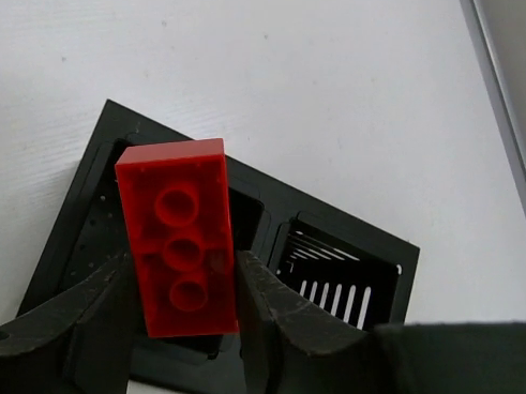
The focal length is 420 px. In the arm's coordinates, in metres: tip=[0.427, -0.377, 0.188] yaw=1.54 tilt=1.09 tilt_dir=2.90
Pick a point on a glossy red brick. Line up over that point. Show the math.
Glossy red brick: pixel (176, 227)
Spot straight below the gripper: (185, 258)
Error right in the image: about -0.011 m
Error up in the image: about 0.008 m
Image right, in the arm's axes = (cos(yaw), sin(yaw)) = (cos(1.54), sin(1.54)) = (0.031, 1.000)
Image up, in the arm's axes = (-sin(yaw), cos(yaw)) = (-1.000, 0.031)
Move = error right * image right + error up * image up = -0.011 * (0.031, 1.000) + 0.008 * (-1.000, 0.031) = (-0.008, -0.011) m
Target = tip + move = (0.427, -0.377) + (-0.008, -0.011) = (0.419, -0.388) m
Distance to move = sqrt((-0.008)^2 + (-0.011)^2) = 0.014 m
Lined up to begin with (within 0.02 m)? 0.014 < 0.02, so yes
